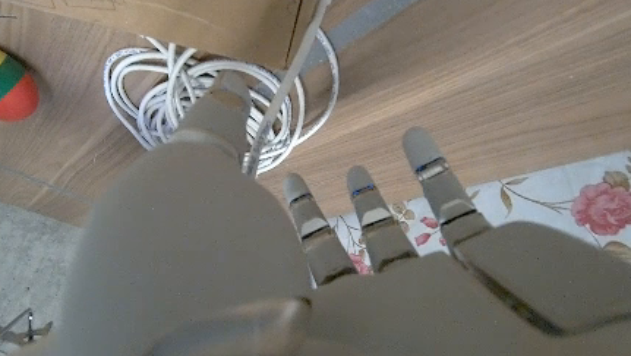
Q1. Camera distance of the spot at (516, 216) (centimeters)?
A1. roughly 38.0 centimetres

Q2. Camera distance of the spot at (22, 217) (centimeters)?
A2. roughly 68.0 centimetres

Q3. Camera distance of the spot at (50, 128) (centimeters)?
A3. roughly 39.4 centimetres

